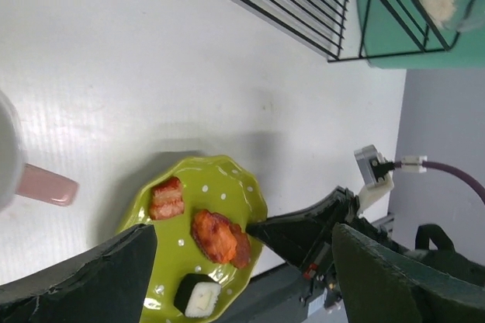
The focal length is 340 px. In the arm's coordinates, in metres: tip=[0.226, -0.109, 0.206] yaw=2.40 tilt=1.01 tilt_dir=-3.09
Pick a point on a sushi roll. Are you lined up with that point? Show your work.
Sushi roll: at (199, 290)
Going straight down, the gripper lands at: (71, 177)
Offset right in the image ≈ 0.102 m
Offset up in the image ≈ -0.130 m
Image right, in the arm's axes = (cos(yaw), sin(yaw)) = (cos(2.40), sin(2.40)) = (-0.737, 0.675)
Image up, in the arm's axes = (-sin(yaw), cos(yaw)) = (-0.675, -0.737)
Move = offset right · image right + offset up · image up = 0.102 · (-0.737, 0.675) + (-0.130) · (-0.675, -0.737) = (0.013, 0.165) m
Goal = tip + move = (0.226, -0.109) + (0.013, 0.165) = (0.239, 0.056) m
Distance to move = √(0.013² + 0.165²) = 0.166 m
Lined up (within 0.02 m)? 0.166 ≥ 0.02, so no
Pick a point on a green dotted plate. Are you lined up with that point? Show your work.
Green dotted plate: at (221, 188)
Going straight down, the gripper lands at: (71, 177)
Offset right in the image ≈ 0.148 m
Offset up in the image ≈ -0.030 m
Image right, in the arm's axes = (cos(yaw), sin(yaw)) = (cos(2.40), sin(2.40)) = (-0.737, 0.675)
Image up, in the arm's axes = (-sin(yaw), cos(yaw)) = (-0.675, -0.737)
Move = offset right · image right + offset up · image up = 0.148 · (-0.737, 0.675) + (-0.030) · (-0.675, -0.737) = (-0.089, 0.122) m
Goal = tip + move = (0.226, -0.109) + (-0.089, 0.122) = (0.137, 0.013) m
Distance to move = √((-0.089)² + 0.122²) = 0.151 m
Lined up (within 0.02 m)? 0.151 ≥ 0.02, so no
